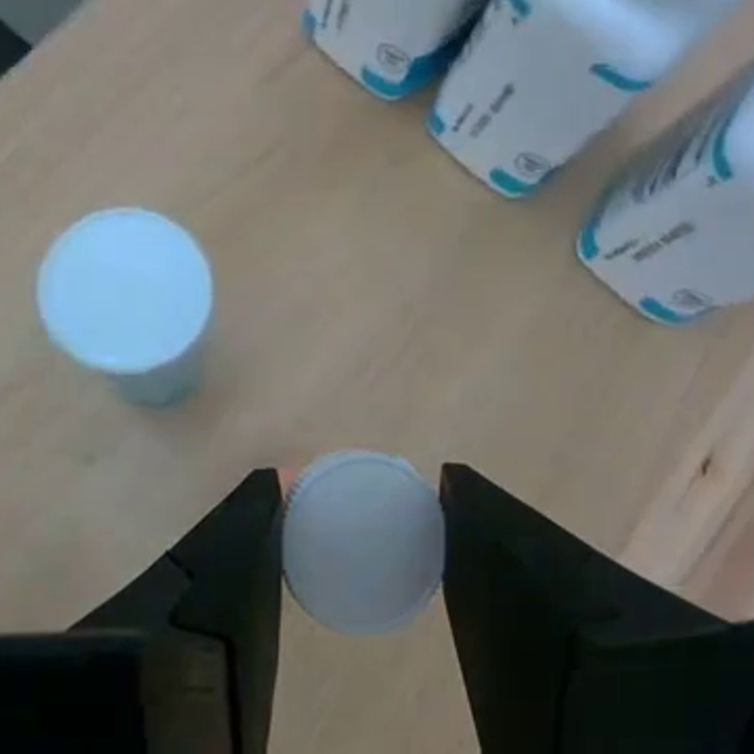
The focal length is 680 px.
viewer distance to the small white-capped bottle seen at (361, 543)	9.7cm.
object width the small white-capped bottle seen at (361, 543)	2.4cm.
